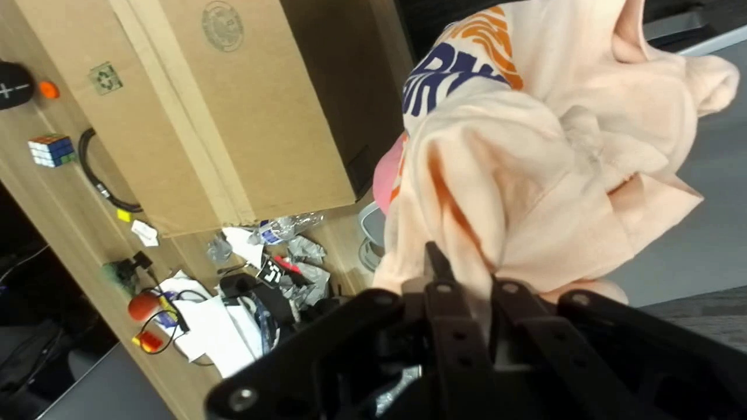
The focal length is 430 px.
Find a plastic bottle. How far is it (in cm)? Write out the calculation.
Position in the image: (278, 229)
Edge pixels: (259, 234), (320, 222)
Apparent span = √((320 - 259)² + (234 - 222)²) = 62 px
Actual span ≈ 13.2 cm
Distance = focal length · actual span / apparent span = 430 · 13.2 / 62 = 91.5 cm
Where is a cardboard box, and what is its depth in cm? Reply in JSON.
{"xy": [237, 97], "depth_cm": 50.0}
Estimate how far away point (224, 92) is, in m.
0.502
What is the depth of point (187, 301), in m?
1.155
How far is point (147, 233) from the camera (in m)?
1.101
